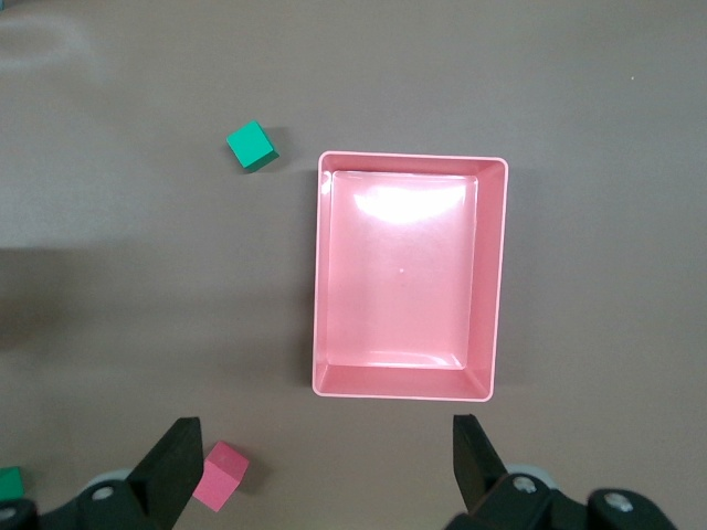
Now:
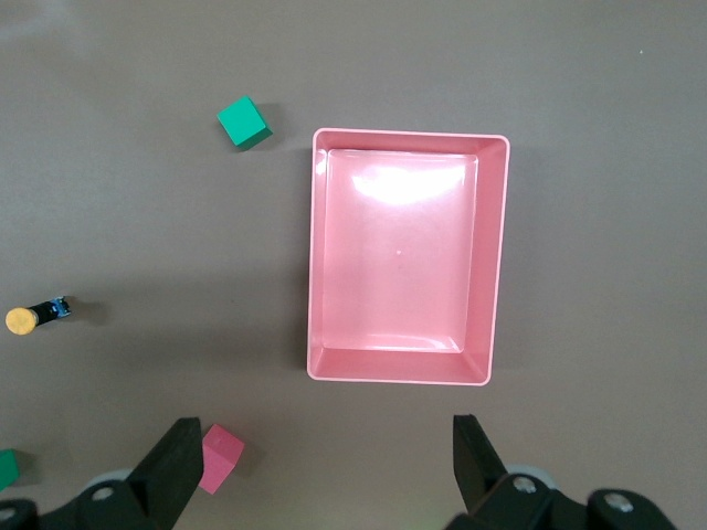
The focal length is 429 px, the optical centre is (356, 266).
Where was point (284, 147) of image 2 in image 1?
[290, 169]
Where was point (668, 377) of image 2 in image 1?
[669, 393]
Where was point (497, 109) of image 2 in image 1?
[496, 133]
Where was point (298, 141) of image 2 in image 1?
[304, 163]
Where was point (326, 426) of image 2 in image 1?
[330, 443]
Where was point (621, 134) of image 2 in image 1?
[615, 155]
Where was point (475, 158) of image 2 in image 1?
[475, 179]
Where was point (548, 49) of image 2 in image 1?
[543, 75]
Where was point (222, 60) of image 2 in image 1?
[231, 86]
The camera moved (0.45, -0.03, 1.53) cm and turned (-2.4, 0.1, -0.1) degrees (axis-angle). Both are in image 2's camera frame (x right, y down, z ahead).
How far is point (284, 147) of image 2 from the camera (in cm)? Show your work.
Same point in image 1: (290, 169)
Lens distortion: small
With the camera's turn undone = (290, 169) rotated by (2.4, -0.1, 0.1) degrees = (289, 150)
Parallax in x = 289 - 284 = 5 px, too small to triangulate
Depth: about 62.1 cm
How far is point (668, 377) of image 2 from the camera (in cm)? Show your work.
Same point in image 1: (669, 393)
Lens distortion: small
With the camera's turn undone = (669, 393) rotated by (2.4, -0.1, 0.1) degrees = (664, 374)
Parallax in x = 664 - 668 = -4 px, too small to triangulate
Depth: about 66.1 cm
